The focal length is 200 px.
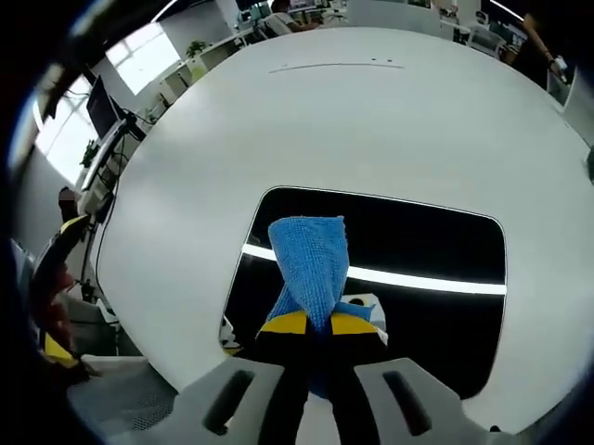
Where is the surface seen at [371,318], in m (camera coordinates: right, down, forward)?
(0.044, 0.063, 0.117)

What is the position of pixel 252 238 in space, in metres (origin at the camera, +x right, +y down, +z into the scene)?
(-0.047, 0.011, 0.165)

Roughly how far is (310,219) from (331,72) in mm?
301

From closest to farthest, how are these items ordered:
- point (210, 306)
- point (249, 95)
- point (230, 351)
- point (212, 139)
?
point (230, 351)
point (210, 306)
point (212, 139)
point (249, 95)

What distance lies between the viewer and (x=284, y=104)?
24.1 centimetres

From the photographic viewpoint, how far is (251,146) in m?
0.216

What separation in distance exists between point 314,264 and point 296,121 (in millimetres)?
187

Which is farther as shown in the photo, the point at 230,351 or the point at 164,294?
the point at 164,294

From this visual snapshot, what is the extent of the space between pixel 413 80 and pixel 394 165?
21.1 cm

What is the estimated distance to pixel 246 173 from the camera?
19.9 cm

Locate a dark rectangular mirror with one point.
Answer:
[436,250]

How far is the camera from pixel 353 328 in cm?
8.0

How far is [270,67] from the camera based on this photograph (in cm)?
34.8

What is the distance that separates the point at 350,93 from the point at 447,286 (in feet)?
0.851

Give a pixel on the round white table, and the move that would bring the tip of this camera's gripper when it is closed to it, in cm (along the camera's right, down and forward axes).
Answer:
(372, 111), offset (6.7, -19.3, 7.0)

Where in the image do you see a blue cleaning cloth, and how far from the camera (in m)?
(311, 260), 0.106 m

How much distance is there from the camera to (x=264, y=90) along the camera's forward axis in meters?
0.282

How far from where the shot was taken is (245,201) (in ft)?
0.605

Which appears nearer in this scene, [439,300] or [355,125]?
[439,300]

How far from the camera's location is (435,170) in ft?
0.499
